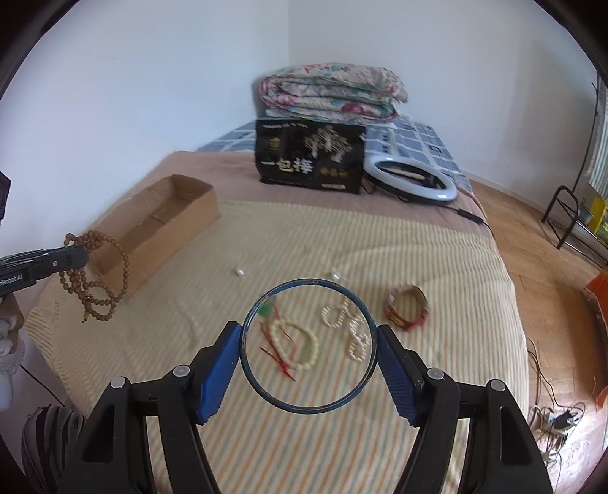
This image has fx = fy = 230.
**How far off is the spot at pixel (288, 442) from whoever took this picture?
[A] 7 inches
[B] 3 inches**
A

**How far off is the spot at pixel (463, 423) from whoever took this picture?
[A] 57 inches
[B] 14 inches
[C] 7 inches
[D] 28 inches**
C

**How far off is the spot at pixel (238, 255) from whoever took this picture?
[A] 9 inches
[B] 14 inches
[C] 21 inches
[D] 33 inches**
B

**How far off is the spot at pixel (286, 279) from whoever took this picture?
[A] 12 inches
[B] 27 inches
[C] 6 inches**
A

**How far off is the spot at pixel (190, 321) from whoever took this picture?
[A] 11 inches
[B] 7 inches
[C] 16 inches**
A

**How far off is the spot at pixel (254, 226) from whoever took this picture?
[A] 62 inches
[B] 16 inches
[C] 25 inches
[D] 39 inches**
B

**Say the depth of the spot at pixel (492, 326).
[A] 10 inches
[B] 6 inches**
A

**Determine the distance from the spot at pixel (238, 255) to the spot at pixel (288, 442).
[A] 2 inches
[B] 10 inches
[C] 3 inches
[D] 6 inches**
B

